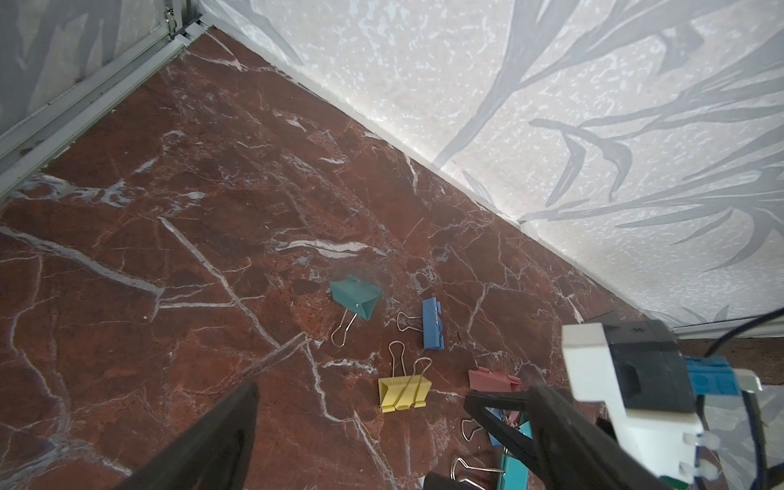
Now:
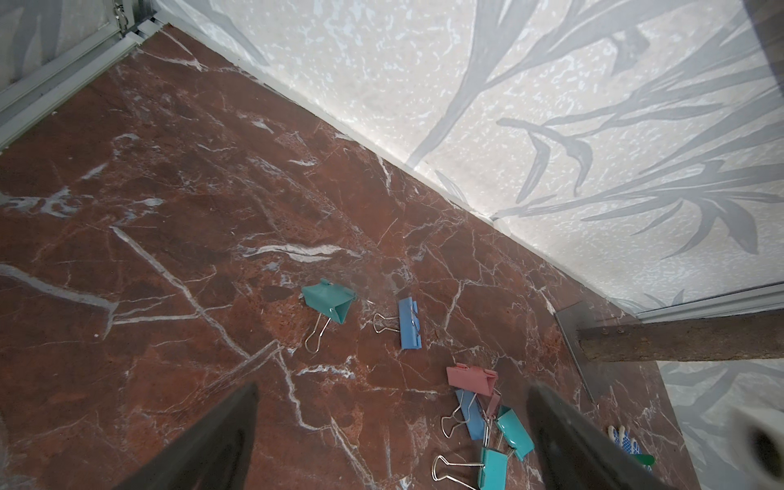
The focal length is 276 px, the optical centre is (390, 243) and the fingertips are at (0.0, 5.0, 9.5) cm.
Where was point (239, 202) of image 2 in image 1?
[273, 197]
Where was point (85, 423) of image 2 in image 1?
[135, 397]
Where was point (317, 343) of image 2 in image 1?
[343, 337]
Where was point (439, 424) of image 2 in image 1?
[460, 426]
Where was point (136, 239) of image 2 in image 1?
[181, 230]
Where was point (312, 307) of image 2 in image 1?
[338, 302]
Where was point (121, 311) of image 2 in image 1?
[167, 296]
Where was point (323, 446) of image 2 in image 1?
[345, 438]
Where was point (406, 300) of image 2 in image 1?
[430, 301]
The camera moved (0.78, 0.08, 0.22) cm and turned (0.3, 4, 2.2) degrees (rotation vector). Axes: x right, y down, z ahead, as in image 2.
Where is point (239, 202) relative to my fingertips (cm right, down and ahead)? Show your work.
Same point in image 1: (273, 197)
Lens distortion: small
Without the rotation = (273, 197) rotated by (-0.3, -4, -2.2) degrees = (248, 202)
Shift in x = 248 - 239 = 9 px, too small to triangulate
Estimated depth ≈ 27.3 cm
Right of the camera ≈ -14.9 cm
Down from the camera ≈ -3.8 cm
Offset = (right, down, depth) - fingertips = (-14.9, -3.8, 27.3) - (0.0, 5.0, 9.5) = (-14.9, -8.8, 17.8) cm
Between the fingers? no
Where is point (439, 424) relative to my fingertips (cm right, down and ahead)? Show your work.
Same point in image 1: (460, 426)
Lens distortion: small
Without the rotation = (460, 426) rotated by (-0.3, -4, -2.2) degrees = (447, 423)
Shift in x = 447 - 439 = 8 px, too small to triangulate
Estimated depth ≈ 29.7 cm
Right of the camera ≈ 5.4 cm
Down from the camera ≈ 18.3 cm
Offset = (right, down, depth) - fingertips = (5.4, 18.3, 29.7) - (0.0, 5.0, 9.5) = (5.4, 13.3, 20.2) cm
Between the fingers? no
